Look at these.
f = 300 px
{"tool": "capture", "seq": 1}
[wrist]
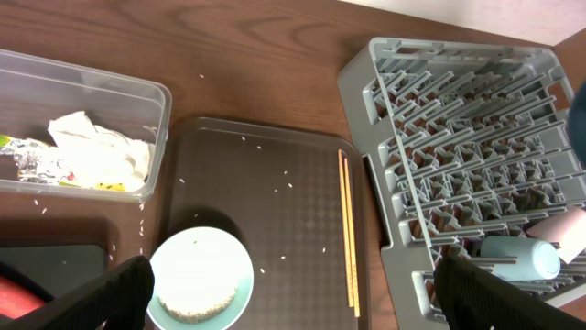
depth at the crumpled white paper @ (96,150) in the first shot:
34.6 centimetres
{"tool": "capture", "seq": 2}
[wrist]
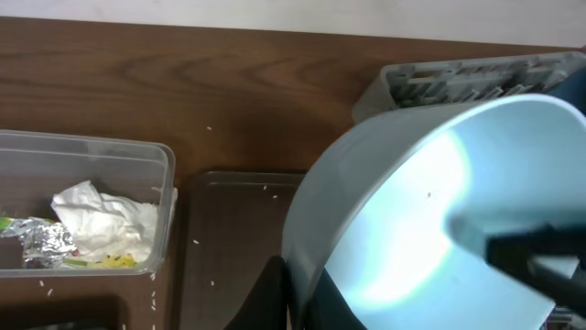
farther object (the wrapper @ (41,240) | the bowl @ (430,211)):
the wrapper
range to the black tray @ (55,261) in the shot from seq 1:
33.4 centimetres
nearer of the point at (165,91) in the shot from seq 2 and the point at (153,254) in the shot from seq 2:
the point at (153,254) in the shot from seq 2
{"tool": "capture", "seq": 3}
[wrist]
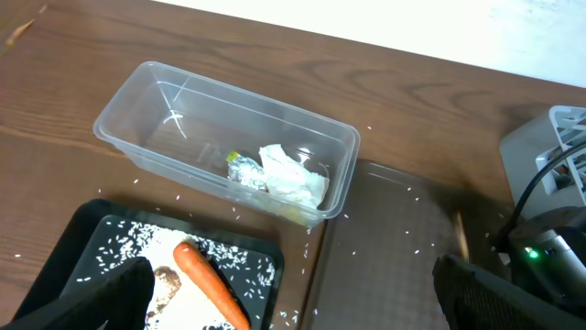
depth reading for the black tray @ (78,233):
37.3 centimetres
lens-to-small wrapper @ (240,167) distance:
43.0 centimetres
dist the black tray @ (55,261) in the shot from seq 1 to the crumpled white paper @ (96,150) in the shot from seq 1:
13.3 centimetres
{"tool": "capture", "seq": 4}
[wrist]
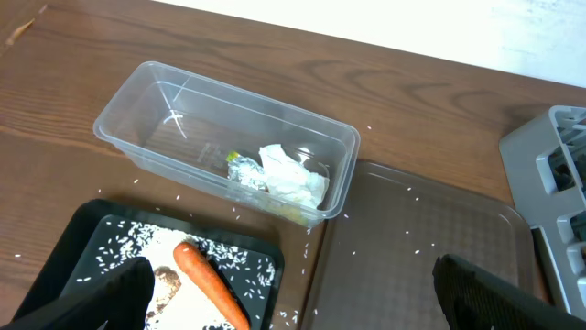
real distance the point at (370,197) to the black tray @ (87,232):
39.6 centimetres
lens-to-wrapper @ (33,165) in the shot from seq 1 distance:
34.1 centimetres
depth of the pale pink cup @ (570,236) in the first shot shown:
49.6 centimetres
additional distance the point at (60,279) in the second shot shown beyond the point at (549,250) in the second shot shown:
21.8 centimetres
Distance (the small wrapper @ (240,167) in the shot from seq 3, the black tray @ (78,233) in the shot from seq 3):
22.0 centimetres
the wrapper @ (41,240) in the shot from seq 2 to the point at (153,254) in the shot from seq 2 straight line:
12.5 centimetres
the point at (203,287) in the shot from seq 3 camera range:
36.2 centimetres
